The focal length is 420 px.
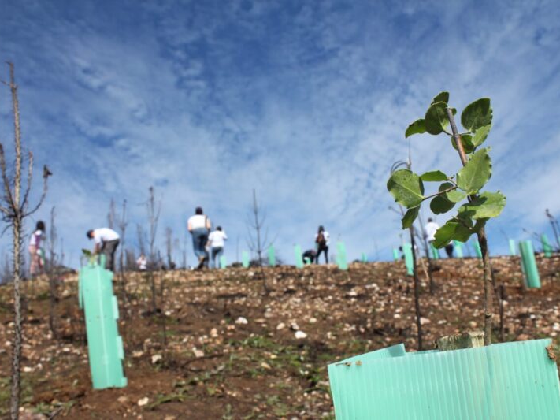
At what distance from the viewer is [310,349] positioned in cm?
556

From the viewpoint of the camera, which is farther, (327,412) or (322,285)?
(322,285)

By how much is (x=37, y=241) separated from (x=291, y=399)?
9.11 meters

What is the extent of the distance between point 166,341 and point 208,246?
6.11m

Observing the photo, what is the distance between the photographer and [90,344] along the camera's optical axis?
431 centimetres

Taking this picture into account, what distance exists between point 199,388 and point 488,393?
13.2ft

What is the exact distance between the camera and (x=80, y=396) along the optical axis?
4.19 m

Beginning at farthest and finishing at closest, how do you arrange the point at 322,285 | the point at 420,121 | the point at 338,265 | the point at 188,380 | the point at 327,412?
the point at 338,265
the point at 322,285
the point at 188,380
the point at 327,412
the point at 420,121

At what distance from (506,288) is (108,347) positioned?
22.6ft

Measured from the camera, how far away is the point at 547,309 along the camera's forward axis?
639cm

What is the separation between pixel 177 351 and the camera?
5.56 m

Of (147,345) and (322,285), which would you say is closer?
(147,345)

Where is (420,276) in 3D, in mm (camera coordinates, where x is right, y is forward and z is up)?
(3060, 9096, -1456)

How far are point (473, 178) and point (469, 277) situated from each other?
8622 millimetres

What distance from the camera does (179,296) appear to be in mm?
8326

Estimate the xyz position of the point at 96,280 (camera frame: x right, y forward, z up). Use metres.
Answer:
(-1.93, 4.40, -0.74)

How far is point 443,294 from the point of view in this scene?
7.58 m

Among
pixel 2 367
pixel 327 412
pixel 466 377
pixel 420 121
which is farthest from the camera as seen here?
pixel 2 367

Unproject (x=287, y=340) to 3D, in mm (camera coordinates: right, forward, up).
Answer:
(102, 6035, -1874)

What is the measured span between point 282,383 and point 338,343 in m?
1.48

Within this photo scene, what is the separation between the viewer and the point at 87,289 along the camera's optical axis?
439 centimetres

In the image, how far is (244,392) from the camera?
4.28m

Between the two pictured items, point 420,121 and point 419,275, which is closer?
point 420,121
